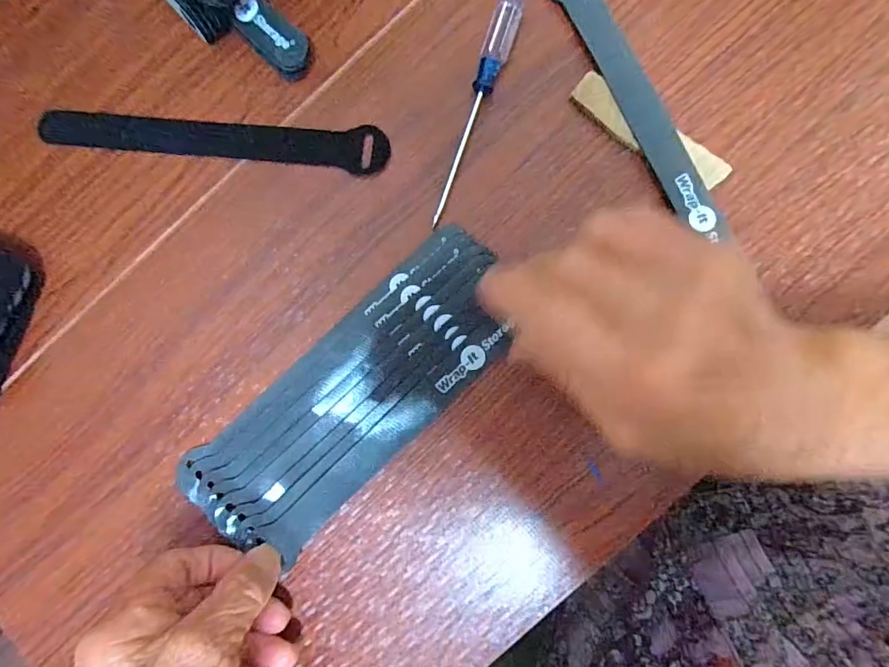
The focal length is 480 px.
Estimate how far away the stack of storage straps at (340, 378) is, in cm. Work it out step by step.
Edges: (215, 531), (493, 253)
Real size ≈ 20.6 cm
Size in the image = √((493 - 215)² + (531 - 253)²) = 393 px
Depth = focal length × real size / size in the image = 480 × 20.6 / 393 = 25.2 cm
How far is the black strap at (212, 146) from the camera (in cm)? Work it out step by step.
Edges: (37, 132), (390, 152)
Real size ≈ 19.7 cm
Size in the image = √((390 - 37)² + (152 - 132)²) = 354 px
Depth = focal length × real size / size in the image = 480 × 19.7 / 354 = 26.7 cm
